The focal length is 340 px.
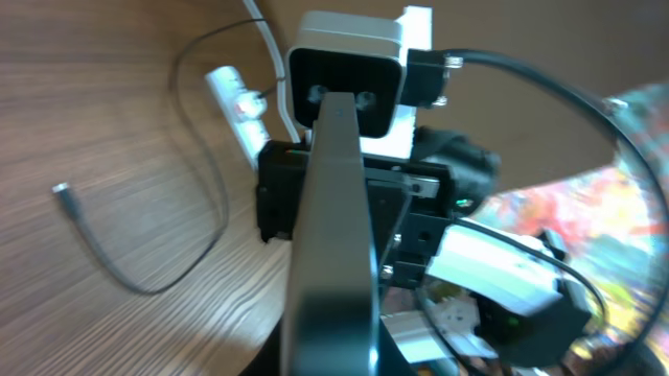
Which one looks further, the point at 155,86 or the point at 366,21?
the point at 155,86

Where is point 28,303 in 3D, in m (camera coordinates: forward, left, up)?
(0.310, 0.283, -0.106)

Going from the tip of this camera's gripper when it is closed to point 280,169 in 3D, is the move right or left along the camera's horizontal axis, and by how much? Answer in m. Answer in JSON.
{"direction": "left", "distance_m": 0.024}

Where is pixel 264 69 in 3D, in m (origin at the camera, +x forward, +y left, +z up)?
(0.771, 0.160, 0.273)

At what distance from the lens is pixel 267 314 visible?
575 millimetres

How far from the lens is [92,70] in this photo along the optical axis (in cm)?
42.0

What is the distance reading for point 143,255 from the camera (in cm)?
41.5

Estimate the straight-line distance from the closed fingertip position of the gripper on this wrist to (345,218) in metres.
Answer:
0.042

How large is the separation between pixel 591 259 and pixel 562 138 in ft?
6.212

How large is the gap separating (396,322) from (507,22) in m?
0.684

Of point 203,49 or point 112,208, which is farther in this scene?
point 203,49

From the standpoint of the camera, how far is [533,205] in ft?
7.087

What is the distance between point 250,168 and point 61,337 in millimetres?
378

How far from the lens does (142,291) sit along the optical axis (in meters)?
0.403

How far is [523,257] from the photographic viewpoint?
29.3cm

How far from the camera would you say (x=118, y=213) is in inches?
15.82

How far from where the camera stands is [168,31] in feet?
1.795

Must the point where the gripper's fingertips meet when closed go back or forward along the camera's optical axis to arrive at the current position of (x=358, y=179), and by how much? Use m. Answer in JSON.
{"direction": "back", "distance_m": 0.020}

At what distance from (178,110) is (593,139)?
872mm

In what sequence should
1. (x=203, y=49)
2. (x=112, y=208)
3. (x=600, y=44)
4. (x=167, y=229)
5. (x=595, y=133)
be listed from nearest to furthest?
(x=112, y=208) < (x=167, y=229) < (x=203, y=49) < (x=600, y=44) < (x=595, y=133)

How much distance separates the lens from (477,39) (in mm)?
762

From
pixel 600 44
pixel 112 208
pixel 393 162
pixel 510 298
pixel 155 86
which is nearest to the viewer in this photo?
pixel 393 162

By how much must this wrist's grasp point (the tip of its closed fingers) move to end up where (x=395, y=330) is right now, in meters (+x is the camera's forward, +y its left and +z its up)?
(0.321, -0.076, -0.141)

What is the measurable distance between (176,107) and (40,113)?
0.597 ft

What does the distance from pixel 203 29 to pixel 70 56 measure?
271 mm

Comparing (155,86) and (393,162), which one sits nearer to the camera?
(393,162)

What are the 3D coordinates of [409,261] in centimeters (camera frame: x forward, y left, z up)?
(18.2, -4.0, -3.9)
